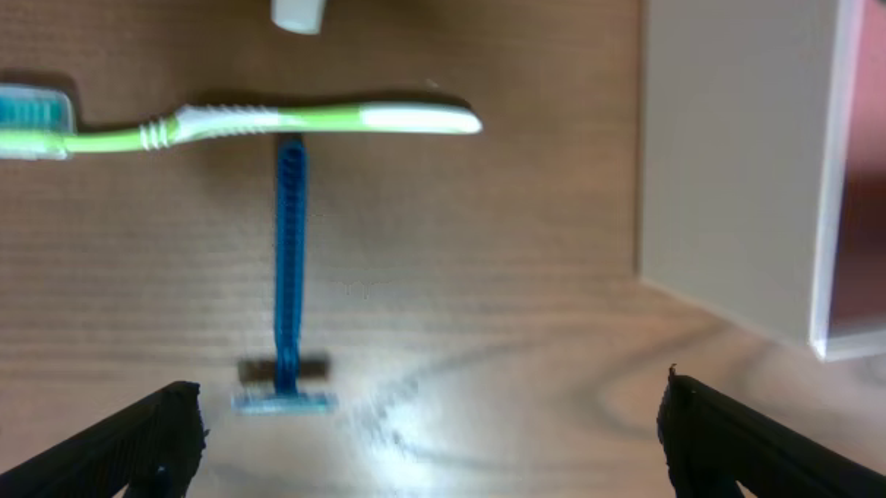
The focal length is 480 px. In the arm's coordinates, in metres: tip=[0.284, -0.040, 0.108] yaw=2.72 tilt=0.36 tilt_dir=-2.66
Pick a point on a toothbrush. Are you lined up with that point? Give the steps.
Toothbrush: at (10, 130)
Going straight down, the gripper lands at: (359, 266)
Gap right in the image ≈ -0.121 m
Gap up in the image ≈ 0.057 m
Image right, in the arm's axes = (cos(yaw), sin(yaw)) = (cos(2.72), sin(2.72)) = (-0.912, 0.409)
Image up, in the arm's axes = (-sin(yaw), cos(yaw)) = (-0.409, -0.912)
Move = gap right × image right + gap up × image up = -0.121 × (-0.912, 0.409) + 0.057 × (-0.409, -0.912) = (0.087, -0.101) m
Goal = tip + move = (0.284, -0.040) + (0.087, -0.101) = (0.371, -0.141) m
Distance to move = √(0.087² + (-0.101)²) = 0.133 m
Lined up (within 0.02 m)? 0.133 ≥ 0.02, so no
